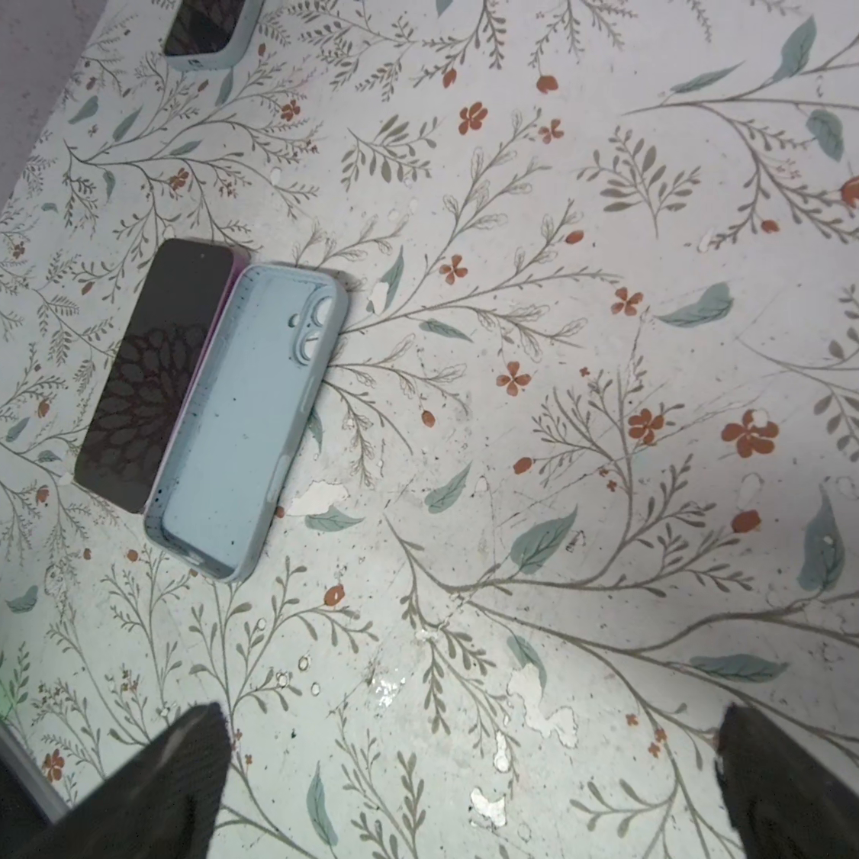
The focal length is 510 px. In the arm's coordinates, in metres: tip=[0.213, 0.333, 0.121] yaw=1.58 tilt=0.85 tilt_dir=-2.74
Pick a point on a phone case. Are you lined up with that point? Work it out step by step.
Phone case: at (239, 427)
Going straight down, the gripper lands at: (584, 675)
Offset right in the image ≈ -0.172 m
Offset up in the image ≈ 0.108 m
Image right, in the arm's axes = (cos(yaw), sin(yaw)) = (cos(1.58), sin(1.58)) = (-0.009, 1.000)
Image up, in the arm's axes = (-sin(yaw), cos(yaw)) = (-1.000, -0.009)
Move = offset right × image right + offset up × image up = -0.172 × (-0.009, 1.000) + 0.108 × (-1.000, -0.009) = (-0.106, -0.173) m
Target = tip + move = (0.213, 0.333) + (-0.106, -0.173) = (0.107, 0.160) m
Distance to move = √((-0.106)² + (-0.173)²) = 0.203 m
Lined up (within 0.02 m)? 0.203 ≥ 0.02, so no
